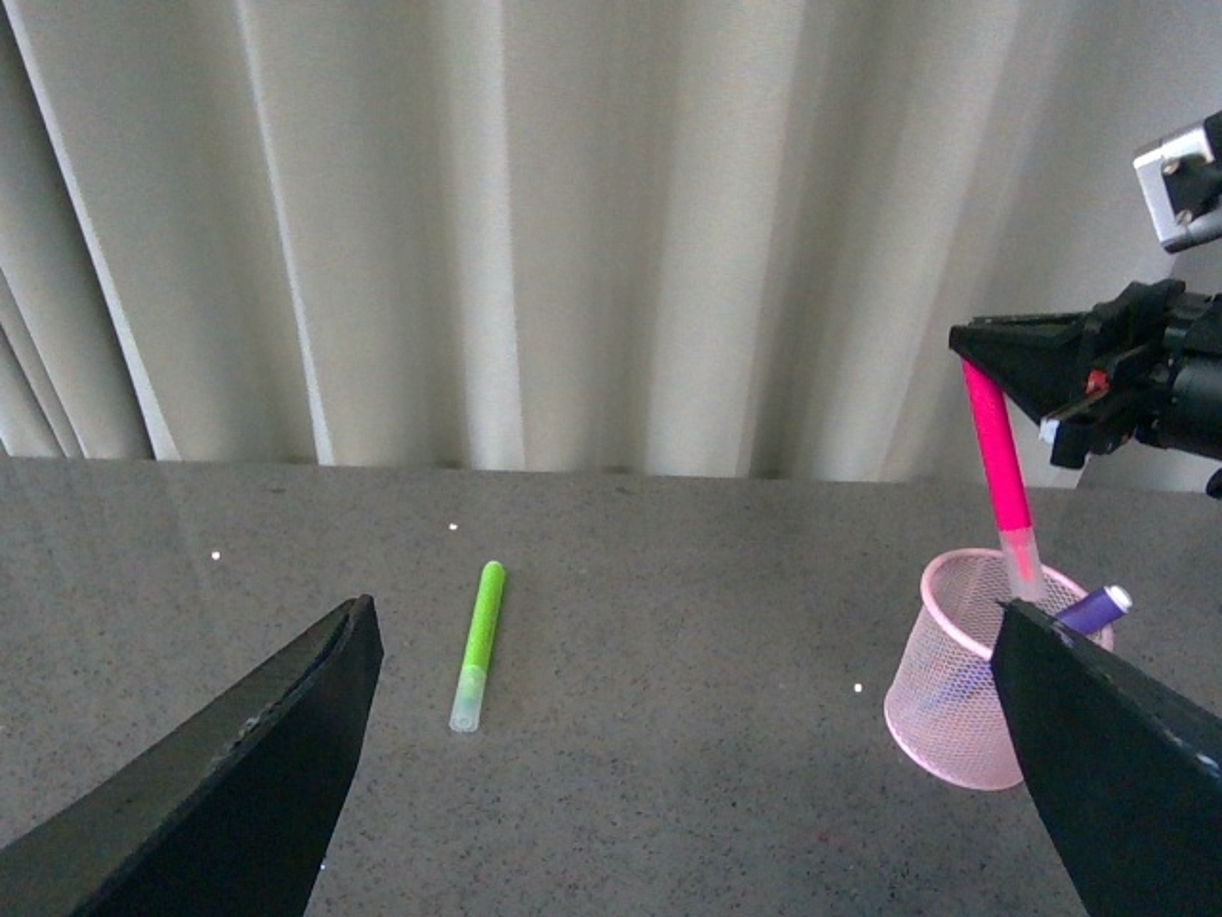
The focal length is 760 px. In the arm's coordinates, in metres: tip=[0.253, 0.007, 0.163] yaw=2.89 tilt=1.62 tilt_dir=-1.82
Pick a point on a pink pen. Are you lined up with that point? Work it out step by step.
Pink pen: pixel (999, 457)
Going straight down, the gripper lands: below the picture
Offset right in the picture ~ 0.170 m
Offset up in the picture ~ 0.226 m
Picture right, in the arm's axes = (cos(yaw), sin(yaw)) = (cos(2.89), sin(2.89)) = (-0.969, 0.249)
Picture up, in the arm's axes = (-sin(yaw), cos(yaw)) = (-0.249, -0.969)
Move = offset right * picture right + offset up * picture up = 0.170 * (-0.969, 0.249) + 0.226 * (-0.249, -0.969) = (-0.221, -0.177) m
Target = tip + move = (0.253, 0.007) + (-0.221, -0.177) = (0.032, -0.170) m
Distance to move = sqrt((-0.221)**2 + (-0.177)**2) = 0.283 m
Lined up (within 0.02 m)? 0.283 >= 0.02, so no
